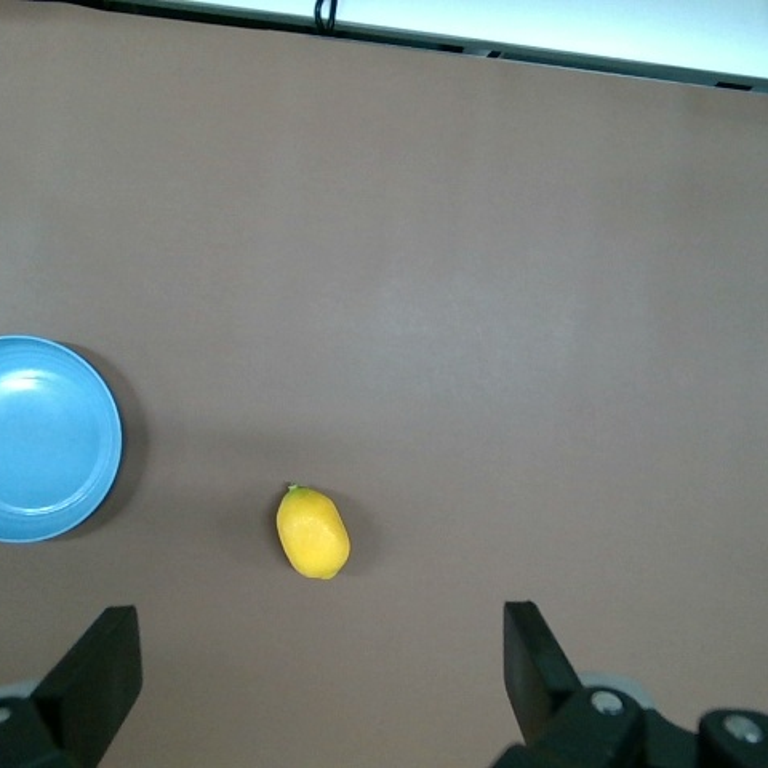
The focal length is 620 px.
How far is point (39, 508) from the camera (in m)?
0.599
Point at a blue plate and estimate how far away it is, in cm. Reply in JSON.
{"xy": [16, 437], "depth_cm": 59.9}
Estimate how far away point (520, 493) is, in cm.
61.9
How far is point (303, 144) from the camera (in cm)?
61.1
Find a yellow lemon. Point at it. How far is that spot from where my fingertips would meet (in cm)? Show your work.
Where the fingertips would meet: pixel (323, 612), depth ≈ 16.4 cm
Yellow lemon: pixel (312, 533), depth ≈ 55.5 cm
Ahead = object depth − fingertip depth = 55.5 − 16.4 = 39.1 cm
Right of the fingertips ≈ -3.5 cm
Down from the fingertips ≈ 7.2 cm
Total distance = √(ahead² + right² + down²) = √(39.1² + (-3.5)² + 7.2²) = 39.9 cm
